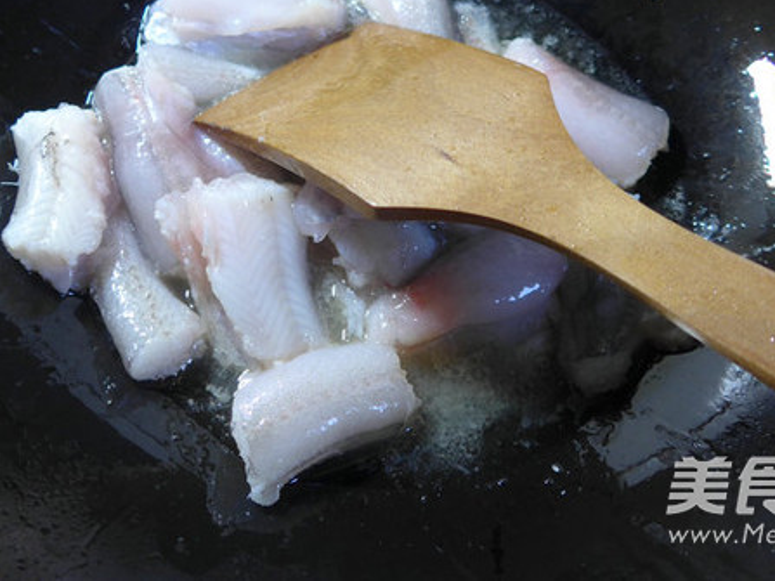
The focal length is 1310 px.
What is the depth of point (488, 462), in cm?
31.1
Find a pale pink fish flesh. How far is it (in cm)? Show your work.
Location: (59, 195)
Endpoints: (58, 290), (63, 104)
Size in pixels = √((63 − 58)² + (290 − 104)²) = 186 px
True size ≈ 4.5 cm
Distance = focal length × true size ÷ size in pixels = 1310 × 4.5 ÷ 186 = 31.7 cm
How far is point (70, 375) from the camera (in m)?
0.31
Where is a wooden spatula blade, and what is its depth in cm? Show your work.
Location: (399, 122)
Endpoints: (205, 111), (569, 139)
Size in pixels = √((569 − 205)² + (139 − 111)²) = 365 px
True size ≈ 8.7 cm
Distance = focal length × true size ÷ size in pixels = 1310 × 8.7 ÷ 365 = 31.2 cm
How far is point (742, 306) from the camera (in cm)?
26.7
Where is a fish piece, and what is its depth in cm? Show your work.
Location: (155, 148)
Endpoints: (137, 68), (177, 267)
Size in pixels = √((177 − 137)² + (267 − 68)²) = 203 px
True size ≈ 5.1 cm
Distance = focal length × true size ÷ size in pixels = 1310 × 5.1 ÷ 203 = 32.9 cm
